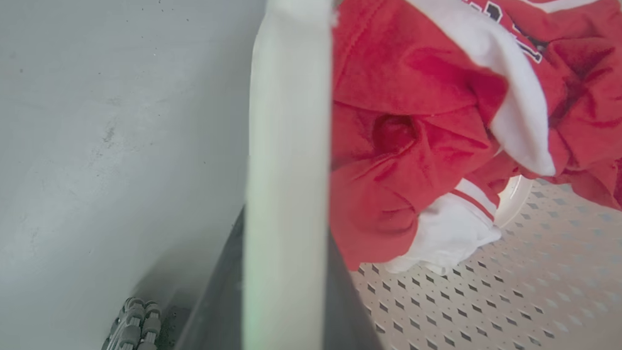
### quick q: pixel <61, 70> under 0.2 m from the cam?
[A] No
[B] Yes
[A] No

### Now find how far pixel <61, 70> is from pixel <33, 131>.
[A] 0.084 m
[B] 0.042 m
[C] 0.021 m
[A] 0.084 m

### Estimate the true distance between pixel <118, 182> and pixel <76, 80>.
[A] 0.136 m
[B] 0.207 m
[A] 0.136 m

